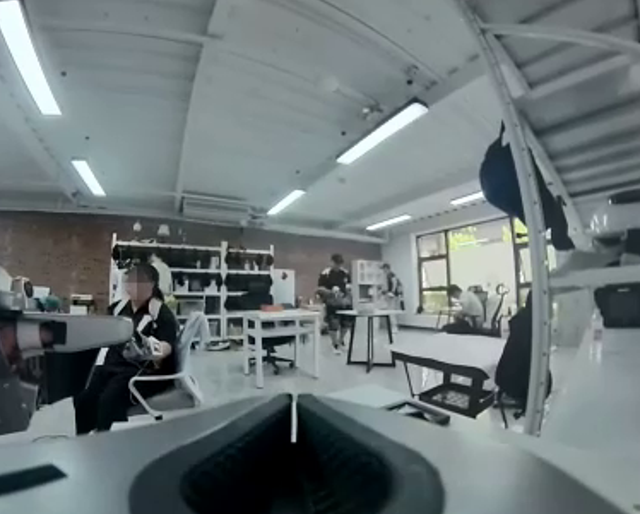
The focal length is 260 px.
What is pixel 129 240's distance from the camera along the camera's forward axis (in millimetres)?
4146

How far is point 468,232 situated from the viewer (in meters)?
4.92

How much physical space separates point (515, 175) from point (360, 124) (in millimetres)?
2758

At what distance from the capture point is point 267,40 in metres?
1.71

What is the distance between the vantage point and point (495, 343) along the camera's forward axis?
1467 mm

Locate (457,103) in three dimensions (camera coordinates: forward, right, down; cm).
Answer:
(245.4, 152.5, -168.0)

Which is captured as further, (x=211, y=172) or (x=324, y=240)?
(x=324, y=240)

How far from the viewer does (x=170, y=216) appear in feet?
14.88

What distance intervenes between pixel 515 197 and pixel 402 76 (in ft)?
7.42

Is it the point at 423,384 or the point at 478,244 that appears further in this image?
the point at 478,244

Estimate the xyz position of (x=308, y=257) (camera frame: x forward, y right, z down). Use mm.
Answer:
(5421, -232, 18)

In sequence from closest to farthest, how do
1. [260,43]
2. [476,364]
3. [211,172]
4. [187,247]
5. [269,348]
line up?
[476,364] < [260,43] < [269,348] < [211,172] < [187,247]

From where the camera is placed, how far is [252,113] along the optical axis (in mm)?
2603

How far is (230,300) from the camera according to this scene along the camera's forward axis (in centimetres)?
463.9

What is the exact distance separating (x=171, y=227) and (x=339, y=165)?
3355 millimetres

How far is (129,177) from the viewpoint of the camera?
351.5 cm

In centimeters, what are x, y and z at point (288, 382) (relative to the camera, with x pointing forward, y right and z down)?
(278.3, -35.5, 146.3)

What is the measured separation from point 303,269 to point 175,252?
8.381 ft

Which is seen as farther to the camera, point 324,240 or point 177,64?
point 324,240

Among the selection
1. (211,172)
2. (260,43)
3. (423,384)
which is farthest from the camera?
(211,172)

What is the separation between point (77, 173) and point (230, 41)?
3.64 m

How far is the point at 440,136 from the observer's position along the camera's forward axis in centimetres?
309.2

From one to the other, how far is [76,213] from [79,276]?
4.235 ft
